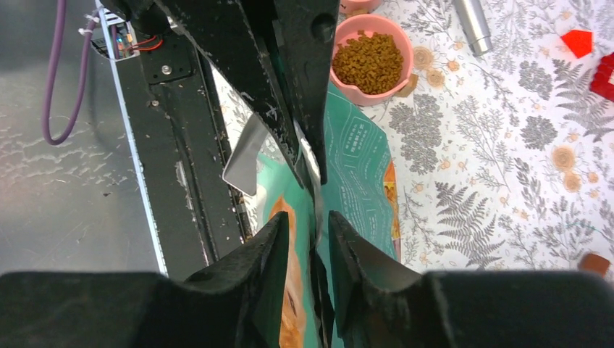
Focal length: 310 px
Question: Can you tell how far the surface at (276,93) is from the camera? (in metres)
Answer: 0.11 m

Question: How far away from the viewer does the surface at (451,199) sit? (in metres)
Answer: 0.50 m

Question: What's the range from the camera to the surface at (535,288)? (in metres)
Answer: 0.03 m

Question: Estimate depth: the surface at (225,234). (in metres)
Answer: 0.47 m

Question: Looking at this photo, what's the depth of the surface at (30,114)? (in metres)
Answer: 0.47 m

Question: dist the surface at (276,93) to the surface at (225,234)? (in metres)
Answer: 0.39 m

Question: What distance separates the surface at (544,92) from the camera? (in metres)
Answer: 0.52 m

Question: How far does the camera sit from the surface at (16,135)? (in metres)
Answer: 0.47 m

